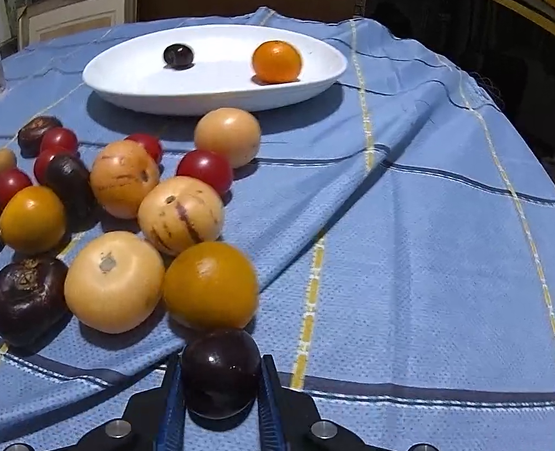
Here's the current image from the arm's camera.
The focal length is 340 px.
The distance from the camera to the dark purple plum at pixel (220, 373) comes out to 99 millimeters.
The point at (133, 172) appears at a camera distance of 158 millimeters.
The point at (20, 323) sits 110 millimeters from the camera.
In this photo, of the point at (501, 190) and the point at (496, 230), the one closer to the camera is the point at (496, 230).
